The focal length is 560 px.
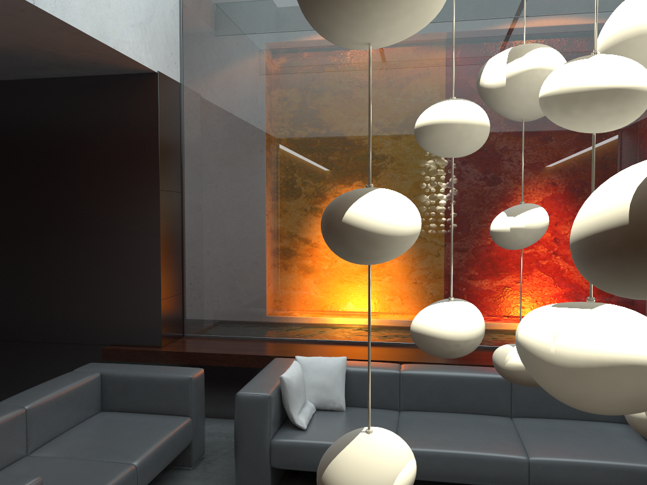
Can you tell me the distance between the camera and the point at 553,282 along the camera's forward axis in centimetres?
478

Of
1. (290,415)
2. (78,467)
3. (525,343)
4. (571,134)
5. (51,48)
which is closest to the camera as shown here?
(525,343)

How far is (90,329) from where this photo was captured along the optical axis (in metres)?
5.04

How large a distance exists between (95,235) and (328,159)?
2200mm

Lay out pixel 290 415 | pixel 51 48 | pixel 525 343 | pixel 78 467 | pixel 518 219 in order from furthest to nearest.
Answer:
pixel 51 48 > pixel 290 415 > pixel 78 467 > pixel 518 219 > pixel 525 343

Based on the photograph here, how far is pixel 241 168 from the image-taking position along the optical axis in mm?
5228

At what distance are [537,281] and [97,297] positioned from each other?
12.7 ft

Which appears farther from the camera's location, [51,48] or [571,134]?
[571,134]

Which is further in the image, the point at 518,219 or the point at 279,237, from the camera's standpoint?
the point at 279,237

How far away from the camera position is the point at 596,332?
40 cm

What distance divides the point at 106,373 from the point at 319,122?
2753 millimetres

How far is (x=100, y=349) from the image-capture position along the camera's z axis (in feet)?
16.6

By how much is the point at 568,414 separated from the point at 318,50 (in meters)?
3.59

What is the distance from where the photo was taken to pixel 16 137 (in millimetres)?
5099

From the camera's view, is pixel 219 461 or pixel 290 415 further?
pixel 219 461

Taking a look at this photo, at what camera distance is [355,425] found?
3.62 meters

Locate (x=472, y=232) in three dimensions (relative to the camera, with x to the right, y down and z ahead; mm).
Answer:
(1296, -85, 4881)

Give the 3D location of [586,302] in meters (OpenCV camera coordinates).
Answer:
(0.20, 0.05, 0.43)

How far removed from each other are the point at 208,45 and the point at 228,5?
411mm

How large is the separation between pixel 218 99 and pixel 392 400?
3139mm

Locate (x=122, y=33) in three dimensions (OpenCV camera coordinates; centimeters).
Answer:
(-154, -160, 428)

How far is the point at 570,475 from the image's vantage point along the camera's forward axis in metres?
3.12

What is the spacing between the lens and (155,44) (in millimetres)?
4801
